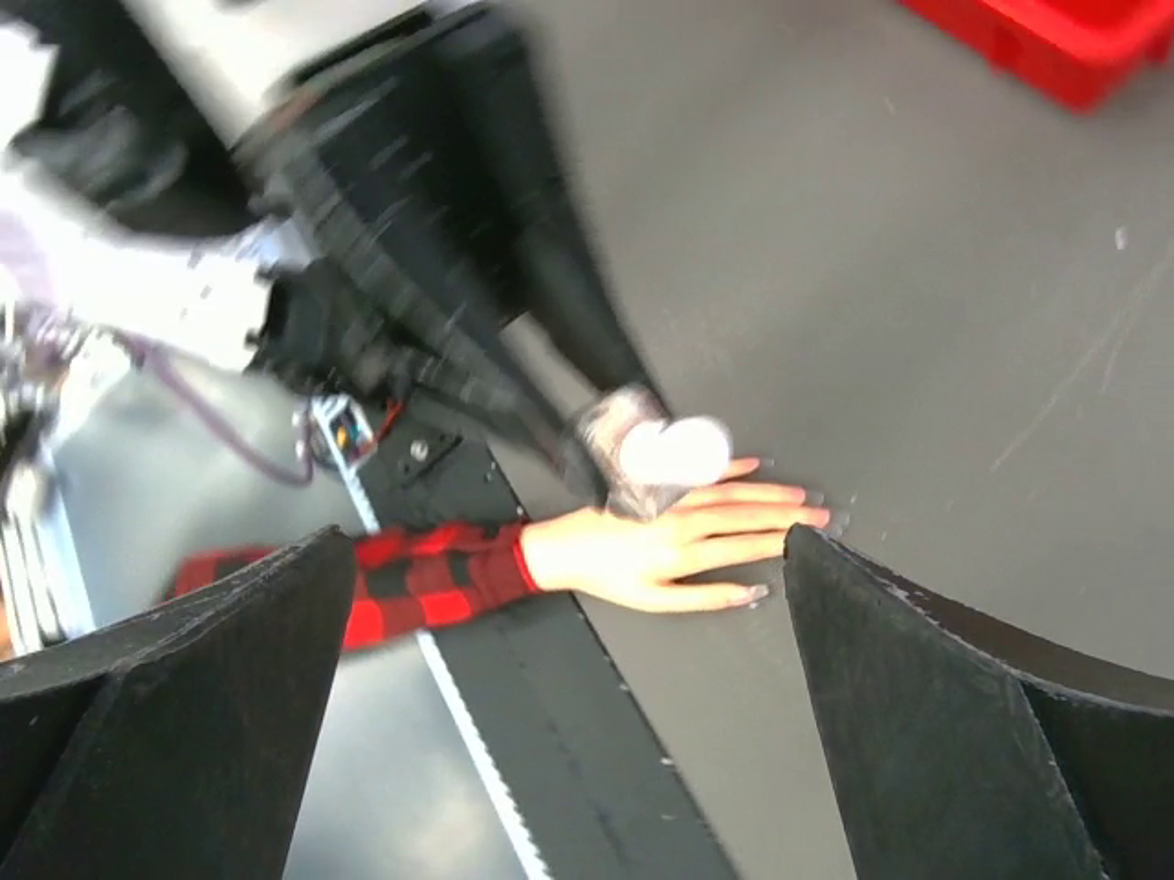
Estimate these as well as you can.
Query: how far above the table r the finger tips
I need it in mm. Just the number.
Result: 335
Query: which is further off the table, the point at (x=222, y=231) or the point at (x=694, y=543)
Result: point at (x=222, y=231)
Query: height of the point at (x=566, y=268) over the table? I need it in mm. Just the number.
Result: 307
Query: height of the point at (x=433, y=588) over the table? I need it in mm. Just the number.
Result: 49
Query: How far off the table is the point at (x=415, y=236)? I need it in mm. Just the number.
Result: 340
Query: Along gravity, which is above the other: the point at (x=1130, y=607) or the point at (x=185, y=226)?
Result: point at (x=185, y=226)
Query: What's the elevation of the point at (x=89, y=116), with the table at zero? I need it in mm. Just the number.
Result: 357
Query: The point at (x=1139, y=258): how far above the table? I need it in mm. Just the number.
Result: 0
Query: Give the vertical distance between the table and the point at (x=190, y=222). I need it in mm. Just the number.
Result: 311
